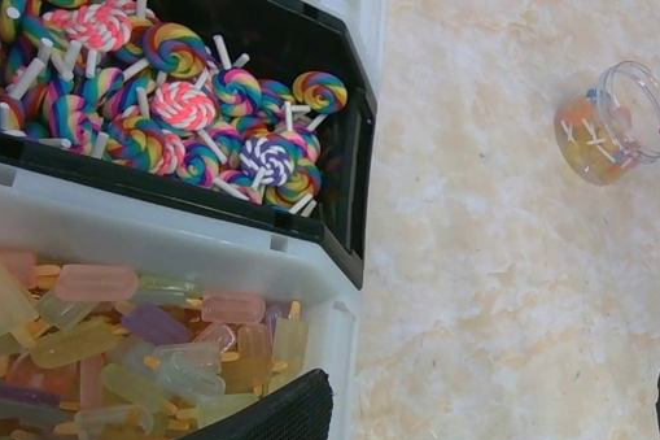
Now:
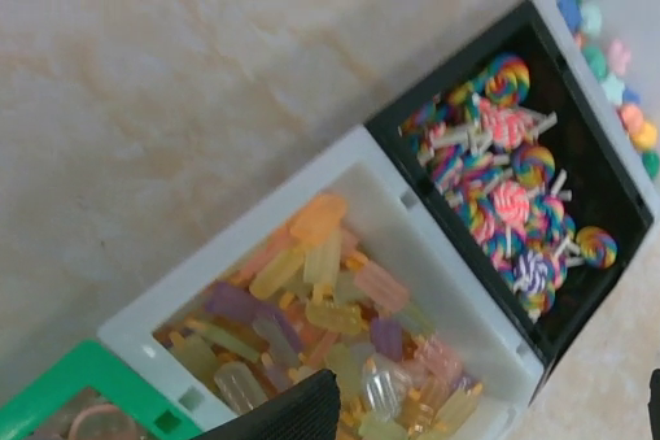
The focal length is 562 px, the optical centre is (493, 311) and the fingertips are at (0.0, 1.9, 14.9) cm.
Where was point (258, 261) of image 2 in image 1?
out of view
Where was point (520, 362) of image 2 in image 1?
[290, 256]
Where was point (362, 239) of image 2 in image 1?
[33, 249]
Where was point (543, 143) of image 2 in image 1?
[165, 18]
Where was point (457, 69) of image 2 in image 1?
out of view
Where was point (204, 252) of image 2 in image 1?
out of view
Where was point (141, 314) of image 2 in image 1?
out of view
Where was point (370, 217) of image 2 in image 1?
[1, 223]
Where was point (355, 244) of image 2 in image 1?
[32, 260]
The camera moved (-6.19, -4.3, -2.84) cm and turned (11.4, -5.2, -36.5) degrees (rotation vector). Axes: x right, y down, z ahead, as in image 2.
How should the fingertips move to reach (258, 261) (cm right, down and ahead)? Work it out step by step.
Match in image 1: out of view, so can't triangulate
Estimated depth: about 24.1 cm
Right of the camera = (x - centre x) * depth / focal length = (258 - 493) * 24.1 / 562 = -10.1 cm
Down from the camera = (y - centre y) * depth / focal length = (261 - 311) * 24.1 / 562 = -2.1 cm
Offset = (right, down, depth) - fingertips = (-10.1, -2.1, 24.1) - (0.0, 1.9, 14.9) = (-10.1, -4.0, 9.2) cm
Would closing now pinch that exact spot? no
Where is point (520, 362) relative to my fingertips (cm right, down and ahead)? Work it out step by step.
Match in image 1: (290, 256)
Lens distortion: small
Corrected for the turn = (290, 256) rotated by (-11.4, 5.2, 36.5) degrees = (381, 271)
Shift in x = 381 - 520 = -139 px
Pixels from centre = 381 - 493 = -112 px
Depth = (focal length * move right - pixels from centre * move ahead) / shift = (562 * (-6.19) - (-112) * (-2.84)) / (-139) = (-3478.78 - 318.08) / (-139) = -3796.86 / (-139) = 27.3 cm
Right of the camera = (x - centre x) * depth / focal length = (520 - 493) * 27.3 / 562 = 1.3 cm
Down from the camera = (y - centre y) * depth / focal length = (362 - 311) * 27.3 / 562 = 2.5 cm
Offset = (right, down, depth) - fingertips = (1.3, 2.5, 27.3) - (0.0, 1.9, 14.9) = (1.3, 0.6, 12.4) cm
Would closing now pinch that exact spot? no
